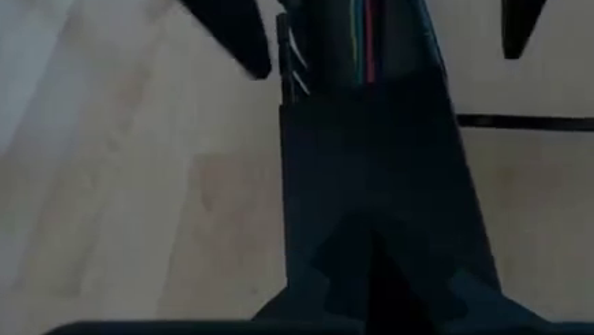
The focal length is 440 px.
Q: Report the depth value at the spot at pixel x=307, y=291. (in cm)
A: Its depth is about 6.7 centimeters.
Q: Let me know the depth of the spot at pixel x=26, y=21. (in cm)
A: About 24.8 centimeters.
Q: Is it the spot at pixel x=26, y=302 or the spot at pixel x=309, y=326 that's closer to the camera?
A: The spot at pixel x=309, y=326 is nearer.
